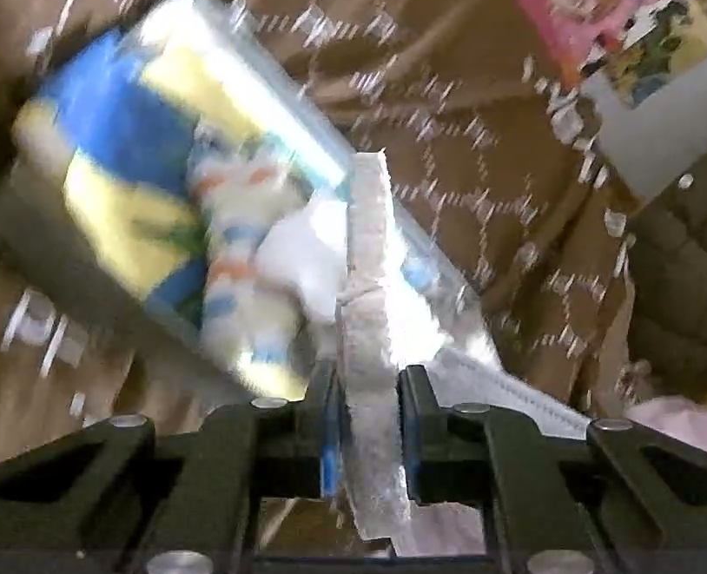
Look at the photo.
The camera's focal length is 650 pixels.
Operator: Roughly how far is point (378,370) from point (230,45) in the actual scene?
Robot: 0.352 m
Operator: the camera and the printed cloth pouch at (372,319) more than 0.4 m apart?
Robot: nope
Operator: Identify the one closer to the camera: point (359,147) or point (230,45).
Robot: point (230,45)
